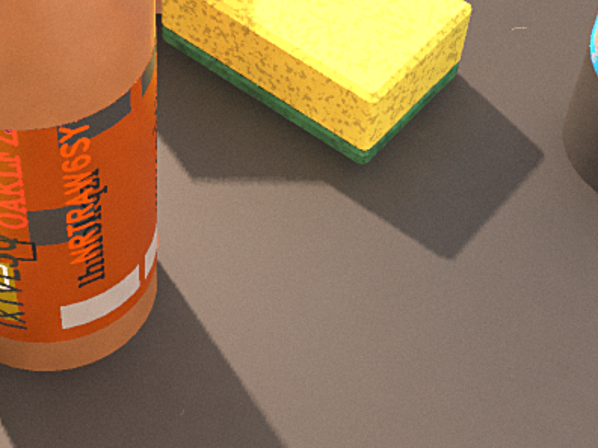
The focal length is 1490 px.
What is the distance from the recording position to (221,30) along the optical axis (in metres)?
0.477

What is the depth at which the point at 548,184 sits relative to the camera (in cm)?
47.7

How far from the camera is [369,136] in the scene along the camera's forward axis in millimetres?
464

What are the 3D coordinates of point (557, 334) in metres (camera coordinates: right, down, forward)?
(0.077, 0.033, 0.442)

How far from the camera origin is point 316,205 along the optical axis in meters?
0.465

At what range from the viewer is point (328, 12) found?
1.543ft

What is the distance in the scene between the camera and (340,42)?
1.518 ft

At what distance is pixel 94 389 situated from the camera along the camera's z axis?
419 millimetres

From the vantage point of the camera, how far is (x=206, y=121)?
482mm
